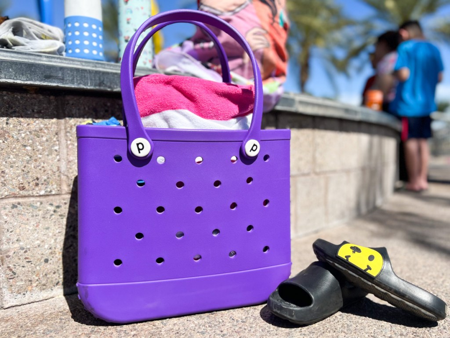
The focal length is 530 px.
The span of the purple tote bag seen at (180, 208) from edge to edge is 35 centimetres.
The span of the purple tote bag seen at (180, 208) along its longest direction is 50 centimetres.
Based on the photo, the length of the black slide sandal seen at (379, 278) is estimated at 24 centimetres.
